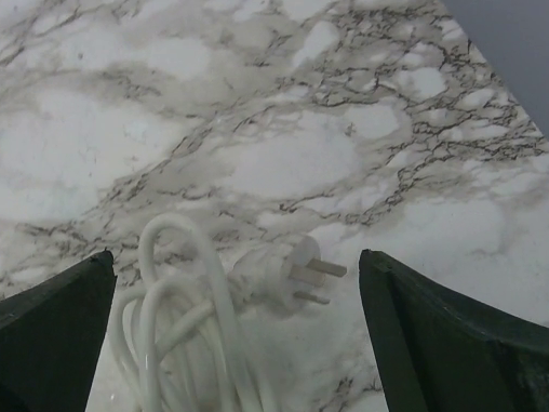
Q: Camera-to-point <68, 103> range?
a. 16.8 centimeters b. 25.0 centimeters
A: b
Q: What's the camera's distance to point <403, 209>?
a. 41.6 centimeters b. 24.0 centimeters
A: b
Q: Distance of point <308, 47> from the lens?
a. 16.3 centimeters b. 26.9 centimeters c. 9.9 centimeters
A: b
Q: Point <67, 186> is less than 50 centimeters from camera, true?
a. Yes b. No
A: a
